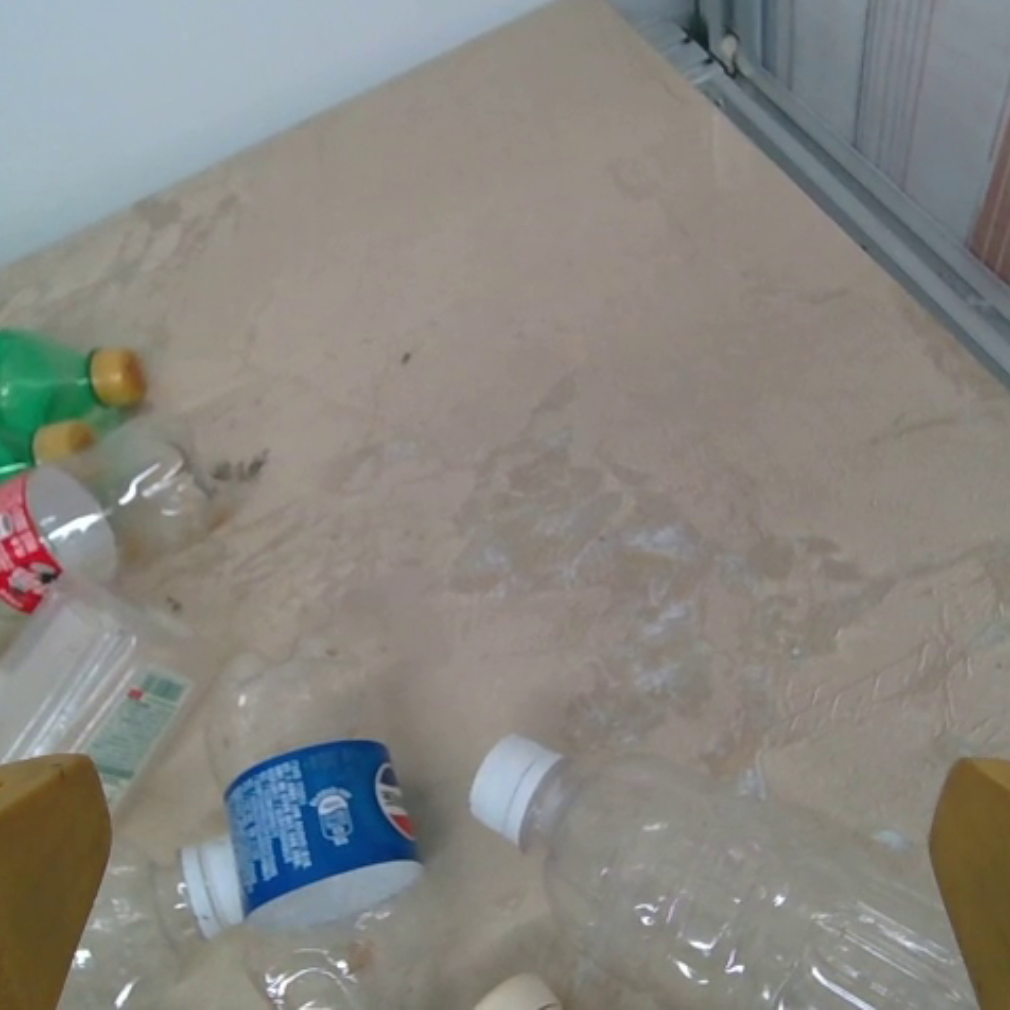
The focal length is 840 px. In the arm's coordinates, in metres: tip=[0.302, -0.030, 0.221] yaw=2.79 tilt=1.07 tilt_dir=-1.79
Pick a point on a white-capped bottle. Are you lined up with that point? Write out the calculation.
White-capped bottle: pixel (699, 892)
Going straight down, the gripper lands at: (662, 939)
Error right in the picture ≈ 0.011 m
Error up in the picture ≈ 0.011 m
Picture right, in the arm's axes = (cos(yaw), sin(yaw)) = (cos(2.79), sin(2.79)) = (-0.939, 0.344)
Picture up, in the arm's axes = (-sin(yaw), cos(yaw)) = (-0.344, -0.939)
Move = error right * picture right + error up * picture up = 0.011 * (-0.939, 0.344) + 0.011 * (-0.344, -0.939) = (-0.014, -0.007) m
Goal = tip + move = (0.302, -0.030) + (-0.014, -0.007) = (0.288, -0.037) m
Length of the move = sqrt((-0.014)^2 + (-0.007)^2) = 0.016 m
Lined up (within 0.02 m)? 0.016 < 0.02, so yes
